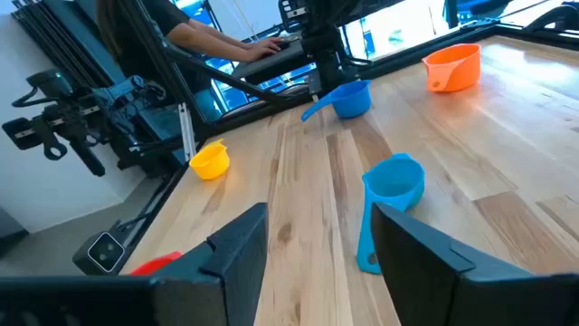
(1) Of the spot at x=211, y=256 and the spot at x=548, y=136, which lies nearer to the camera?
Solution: The spot at x=211, y=256
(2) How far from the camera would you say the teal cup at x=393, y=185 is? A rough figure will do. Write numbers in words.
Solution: Thirty-two centimetres
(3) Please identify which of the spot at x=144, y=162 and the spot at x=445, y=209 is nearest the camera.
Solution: The spot at x=445, y=209
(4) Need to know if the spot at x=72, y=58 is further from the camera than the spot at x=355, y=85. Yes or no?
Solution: Yes
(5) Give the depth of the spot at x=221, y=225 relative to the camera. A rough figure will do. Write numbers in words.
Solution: Forty-one centimetres
